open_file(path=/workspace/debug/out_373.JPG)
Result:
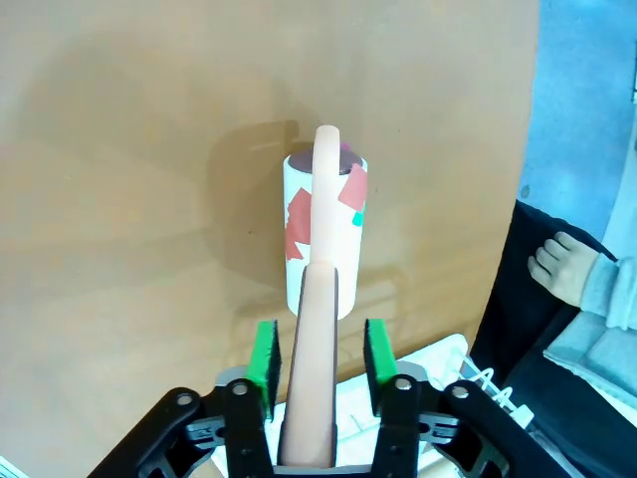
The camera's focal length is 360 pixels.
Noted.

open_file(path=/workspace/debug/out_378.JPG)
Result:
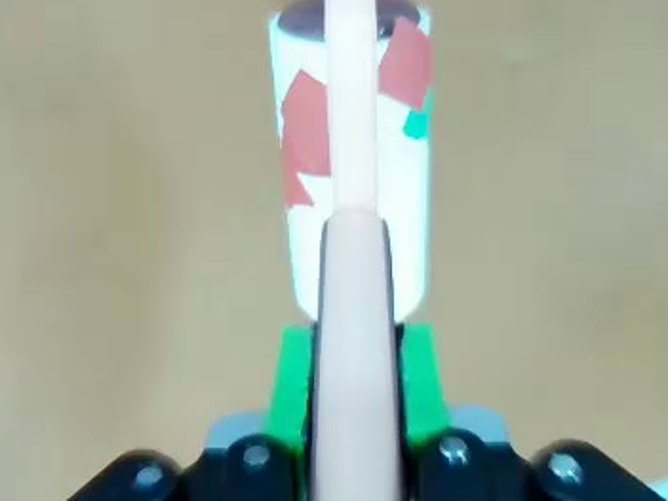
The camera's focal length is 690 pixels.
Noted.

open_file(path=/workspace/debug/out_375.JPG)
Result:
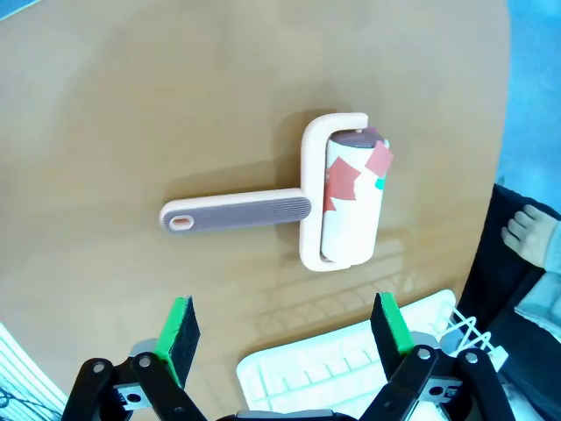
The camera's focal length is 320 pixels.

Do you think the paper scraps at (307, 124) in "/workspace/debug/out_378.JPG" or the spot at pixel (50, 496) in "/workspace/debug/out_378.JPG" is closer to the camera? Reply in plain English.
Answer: Going with the paper scraps at (307, 124) in "/workspace/debug/out_378.JPG".
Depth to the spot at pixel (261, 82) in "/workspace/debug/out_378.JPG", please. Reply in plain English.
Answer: I'd say 36.0 cm.
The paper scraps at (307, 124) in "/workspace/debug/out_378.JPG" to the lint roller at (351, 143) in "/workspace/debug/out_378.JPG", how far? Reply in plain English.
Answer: Somewhere around 1.7 cm.
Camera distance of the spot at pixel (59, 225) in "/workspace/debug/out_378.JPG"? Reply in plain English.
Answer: About 37.5 cm from the camera.
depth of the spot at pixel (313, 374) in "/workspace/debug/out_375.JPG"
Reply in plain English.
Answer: Close to 37.4 cm.
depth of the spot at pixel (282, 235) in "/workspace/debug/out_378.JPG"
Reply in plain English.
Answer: The spot at pixel (282, 235) in "/workspace/debug/out_378.JPG" sits about 39.6 cm away.
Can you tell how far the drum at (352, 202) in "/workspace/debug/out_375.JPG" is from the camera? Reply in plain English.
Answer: Maybe 22.5 cm.
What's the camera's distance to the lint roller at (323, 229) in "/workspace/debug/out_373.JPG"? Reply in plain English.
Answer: Approximately 15.5 cm.
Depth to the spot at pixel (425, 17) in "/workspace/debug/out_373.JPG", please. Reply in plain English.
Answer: Looks like 19.0 cm.
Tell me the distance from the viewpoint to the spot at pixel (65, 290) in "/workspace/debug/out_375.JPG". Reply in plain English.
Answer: It's 23.8 cm away.
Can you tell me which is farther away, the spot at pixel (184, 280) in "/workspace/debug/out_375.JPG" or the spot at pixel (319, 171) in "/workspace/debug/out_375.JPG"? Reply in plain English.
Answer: The spot at pixel (184, 280) in "/workspace/debug/out_375.JPG" is more distant.
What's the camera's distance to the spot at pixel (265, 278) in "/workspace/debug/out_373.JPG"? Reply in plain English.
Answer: It's 24.6 cm away.
